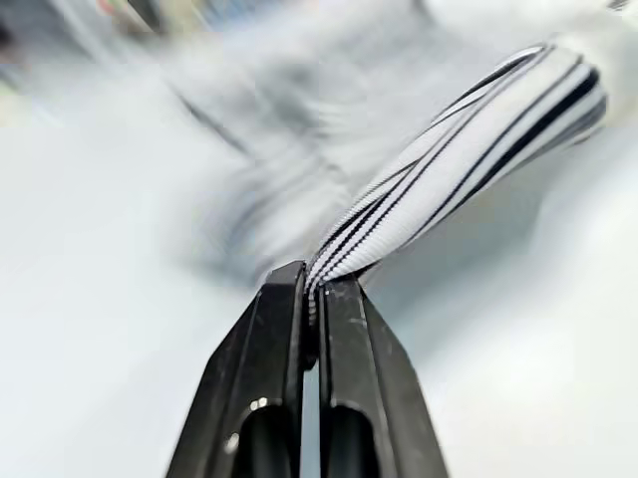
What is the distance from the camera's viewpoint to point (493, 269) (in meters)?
0.14

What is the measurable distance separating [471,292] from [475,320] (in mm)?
13

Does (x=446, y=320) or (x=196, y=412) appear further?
(x=446, y=320)

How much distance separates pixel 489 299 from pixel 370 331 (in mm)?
104

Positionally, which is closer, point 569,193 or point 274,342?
point 274,342

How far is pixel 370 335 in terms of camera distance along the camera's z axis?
63 millimetres

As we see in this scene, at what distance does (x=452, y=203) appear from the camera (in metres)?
0.08

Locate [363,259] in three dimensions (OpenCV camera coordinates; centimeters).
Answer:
(1.1, 0.1, 7.9)

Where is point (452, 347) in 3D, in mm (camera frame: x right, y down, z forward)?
(57, 40, 131)

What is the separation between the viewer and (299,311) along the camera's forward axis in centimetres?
6.8

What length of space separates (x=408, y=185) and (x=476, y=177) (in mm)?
19

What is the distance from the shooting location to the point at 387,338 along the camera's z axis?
0.208 feet

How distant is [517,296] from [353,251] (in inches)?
4.13

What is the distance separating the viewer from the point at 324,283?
0.251 feet

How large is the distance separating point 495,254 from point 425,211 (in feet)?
0.29

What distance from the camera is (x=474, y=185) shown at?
0.08m

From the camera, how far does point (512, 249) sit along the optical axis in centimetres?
14.7

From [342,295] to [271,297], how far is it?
0.056 ft

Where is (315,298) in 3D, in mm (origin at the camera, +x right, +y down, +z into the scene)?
(-1, 11, 75)

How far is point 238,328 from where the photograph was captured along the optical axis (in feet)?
0.22
